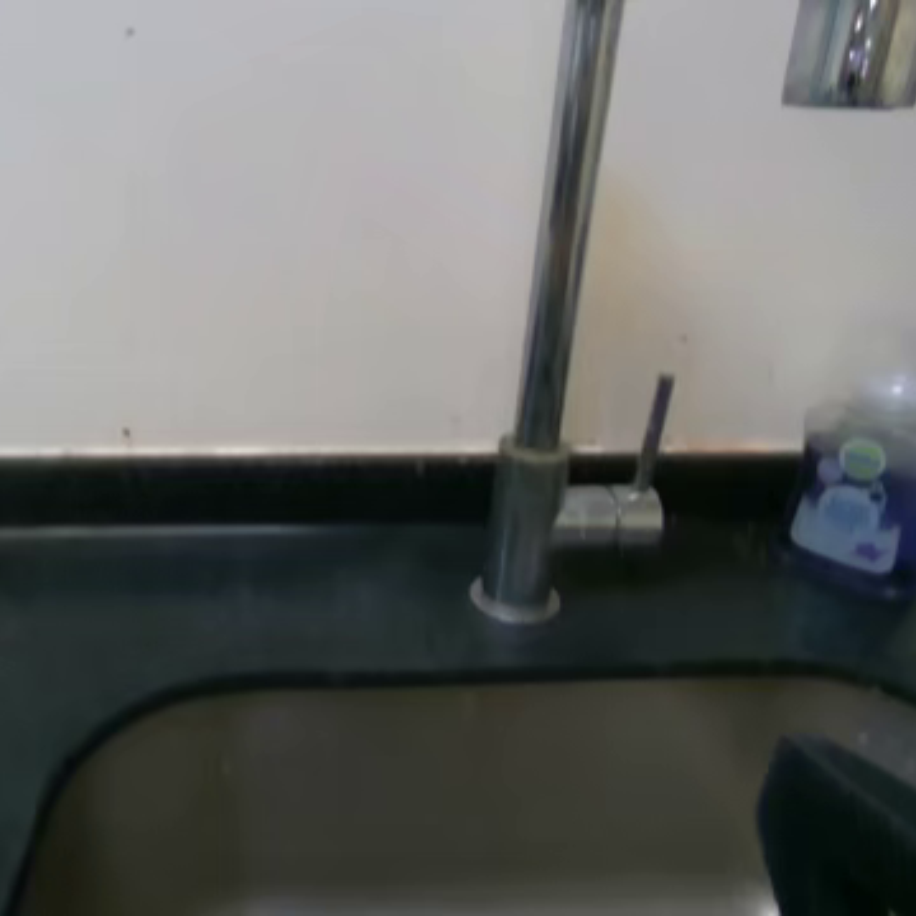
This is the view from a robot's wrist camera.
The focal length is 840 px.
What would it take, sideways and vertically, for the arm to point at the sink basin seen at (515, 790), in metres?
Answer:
Right: 0.074m, down: 0.261m
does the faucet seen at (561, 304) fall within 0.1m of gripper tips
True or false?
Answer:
False
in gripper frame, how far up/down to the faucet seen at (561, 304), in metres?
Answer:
Down: 0.042m
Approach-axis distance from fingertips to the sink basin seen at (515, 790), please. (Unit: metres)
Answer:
0.219m
